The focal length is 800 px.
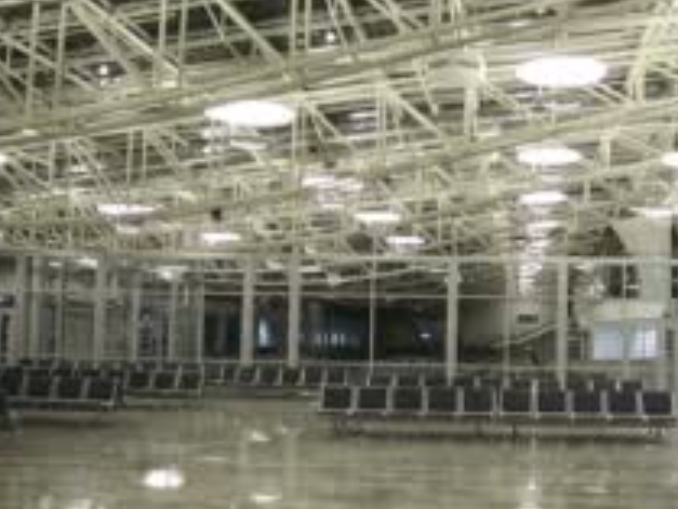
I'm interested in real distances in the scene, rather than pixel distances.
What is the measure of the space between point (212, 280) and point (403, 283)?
1953 centimetres

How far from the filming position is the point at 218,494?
9294mm

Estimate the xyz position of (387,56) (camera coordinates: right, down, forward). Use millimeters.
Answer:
(758, -2688, 11127)

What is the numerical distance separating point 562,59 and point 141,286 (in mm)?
22724

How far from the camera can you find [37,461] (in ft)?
39.3

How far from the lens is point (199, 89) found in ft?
39.6

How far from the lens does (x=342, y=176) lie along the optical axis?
61.4ft

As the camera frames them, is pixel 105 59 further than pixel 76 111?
Yes

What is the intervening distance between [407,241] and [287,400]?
9.55 meters

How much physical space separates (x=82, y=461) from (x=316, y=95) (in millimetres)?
9069

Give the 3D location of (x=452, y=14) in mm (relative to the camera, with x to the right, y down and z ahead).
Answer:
(1729, -3463, 11634)

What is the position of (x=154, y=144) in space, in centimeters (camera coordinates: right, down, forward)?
(-499, -309, 2446)

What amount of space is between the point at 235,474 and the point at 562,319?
456 inches

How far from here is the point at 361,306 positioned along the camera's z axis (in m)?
56.0

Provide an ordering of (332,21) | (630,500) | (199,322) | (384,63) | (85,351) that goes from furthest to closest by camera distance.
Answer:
(85,351) → (199,322) → (332,21) → (384,63) → (630,500)

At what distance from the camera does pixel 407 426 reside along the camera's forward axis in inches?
613

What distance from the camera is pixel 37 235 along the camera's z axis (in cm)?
2875

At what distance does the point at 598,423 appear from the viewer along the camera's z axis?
13.4 meters

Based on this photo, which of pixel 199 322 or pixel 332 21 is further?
pixel 199 322

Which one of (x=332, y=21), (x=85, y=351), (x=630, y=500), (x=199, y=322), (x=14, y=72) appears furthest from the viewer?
(x=85, y=351)

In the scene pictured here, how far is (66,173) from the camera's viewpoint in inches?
966

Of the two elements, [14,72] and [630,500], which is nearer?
[630,500]

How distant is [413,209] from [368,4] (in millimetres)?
14616
